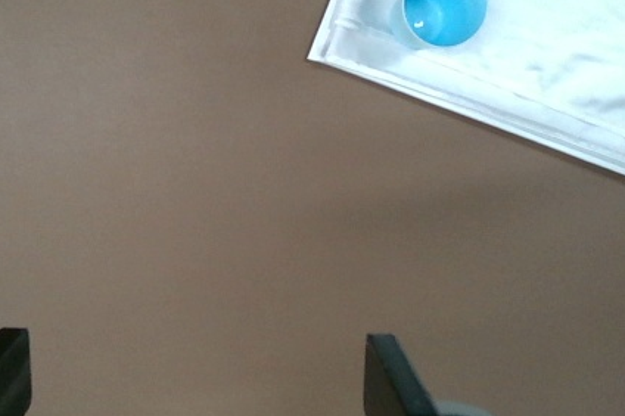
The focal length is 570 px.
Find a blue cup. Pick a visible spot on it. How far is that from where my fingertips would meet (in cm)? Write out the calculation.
Where the fingertips would meet: at (198, 361), depth ≈ 16.4 cm
Blue cup: at (444, 2), depth ≈ 54.7 cm
Forward = object depth − fingertip depth = 54.7 − 16.4 = 38.3 cm
Right of the fingertips ≈ 21.2 cm
Down from the fingertips ≈ -19.9 cm
Total distance = √(forward² + right² + down²) = √(38.3² + 21.2² + (-19.9)²) = 48.1 cm
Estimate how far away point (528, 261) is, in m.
0.60
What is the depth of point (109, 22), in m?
0.59
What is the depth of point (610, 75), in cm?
58.3
